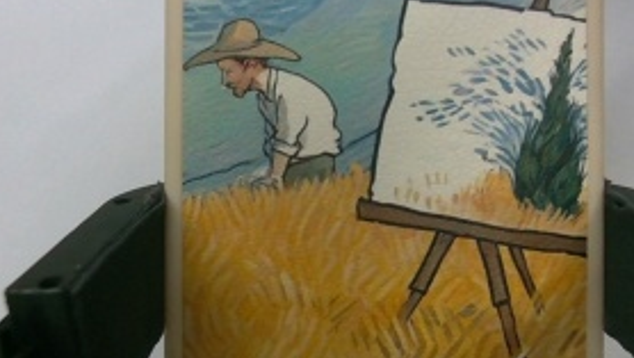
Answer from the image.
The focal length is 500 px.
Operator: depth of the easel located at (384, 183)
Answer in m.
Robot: Somewhere near 0.080 meters.
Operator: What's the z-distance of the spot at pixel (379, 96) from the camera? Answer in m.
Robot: It's about 0.080 meters away.
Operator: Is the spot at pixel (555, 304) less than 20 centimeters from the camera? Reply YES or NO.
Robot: YES
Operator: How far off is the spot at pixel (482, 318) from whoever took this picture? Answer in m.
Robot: I'd say 0.079 meters.
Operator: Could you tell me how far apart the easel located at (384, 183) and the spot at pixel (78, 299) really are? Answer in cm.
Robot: They're about 4.6 centimeters apart.
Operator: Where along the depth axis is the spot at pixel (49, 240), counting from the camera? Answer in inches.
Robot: I'd estimate 8.4 inches.
